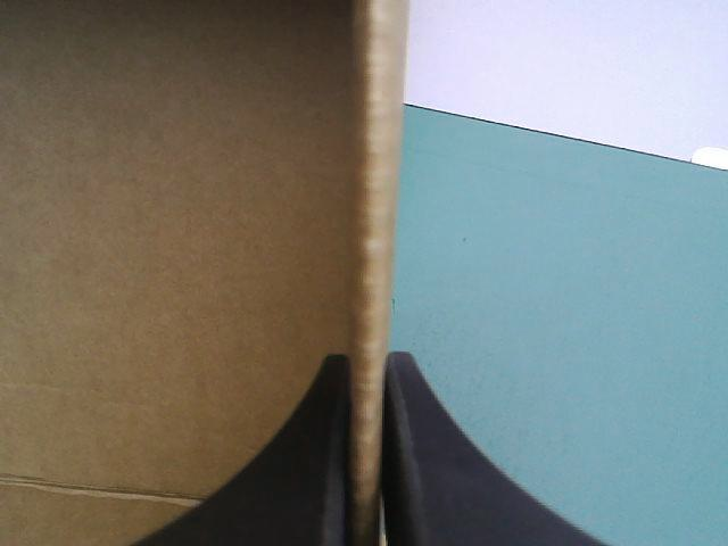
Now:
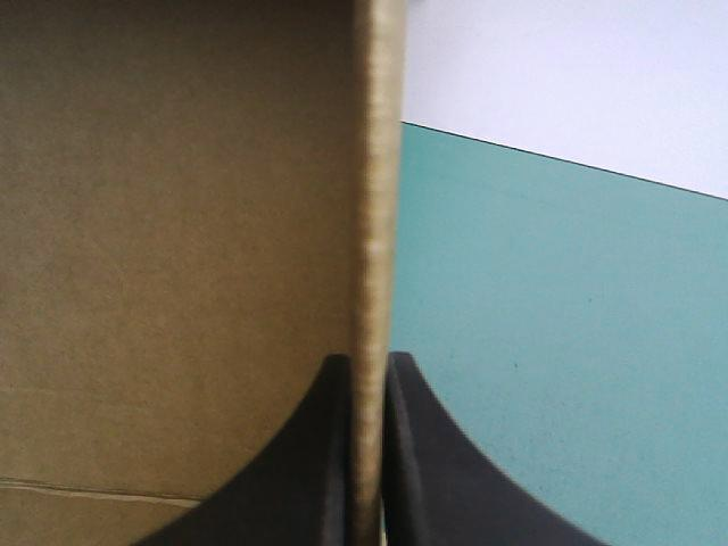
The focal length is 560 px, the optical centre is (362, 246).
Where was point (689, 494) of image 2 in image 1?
[545, 410]
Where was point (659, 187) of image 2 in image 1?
[538, 135]
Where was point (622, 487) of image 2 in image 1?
[484, 406]
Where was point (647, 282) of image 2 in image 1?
[521, 223]
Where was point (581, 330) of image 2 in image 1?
[457, 269]
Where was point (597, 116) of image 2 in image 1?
[483, 71]
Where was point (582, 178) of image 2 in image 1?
[468, 129]
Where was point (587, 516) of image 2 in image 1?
hidden
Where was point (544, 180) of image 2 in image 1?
[433, 133]
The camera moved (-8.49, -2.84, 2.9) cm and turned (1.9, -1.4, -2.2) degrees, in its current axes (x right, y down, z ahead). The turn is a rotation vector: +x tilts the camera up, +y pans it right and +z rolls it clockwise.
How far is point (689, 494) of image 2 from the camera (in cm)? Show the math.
In image 1: (545, 410)
Lens distortion: small
Corrected for the turn = (545, 410) rotated by (-1.9, 1.4, 2.2) degrees = (555, 439)
Shift in x = 555 − 689 = -134 px
Pixels from centre = 555 − 362 = 193 px
Depth = (focal length × move right − pixels from centre × move ahead) / shift = (560 × (-8.49) − 193 × 2.9) / (-134) = (-4754.4 − 559.7) / (-134) = -5314.1 / (-134) = 39.7 cm
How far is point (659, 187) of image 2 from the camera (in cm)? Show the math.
In image 1: (538, 135)
Lens distortion: small
Corrected for the turn = (538, 135) rotated by (-1.9, 1.4, 2.2) degrees = (556, 160)
Shift in x = 556 − 659 = -103 px
Pixels from centre = 556 − 362 = 194 px
Depth = (focal length × move right − pixels from centre × move ahead) / shift = (560 × (-8.49) − 194 × 2.9) / (-103) = (-4754.4 − 562.6) / (-103) = -5317 / (-103) = 51.6 cm
